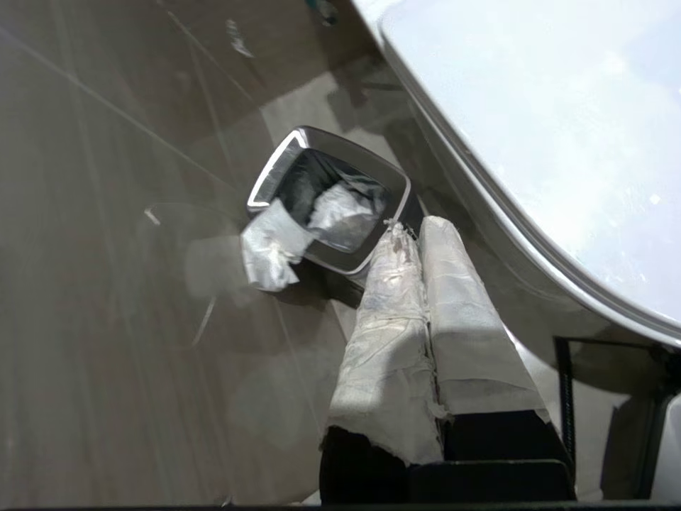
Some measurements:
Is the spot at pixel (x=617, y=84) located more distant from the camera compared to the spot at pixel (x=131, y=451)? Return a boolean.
True
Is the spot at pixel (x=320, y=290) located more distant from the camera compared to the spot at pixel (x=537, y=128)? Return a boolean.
True
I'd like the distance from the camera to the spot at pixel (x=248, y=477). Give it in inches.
About 17.7 in.
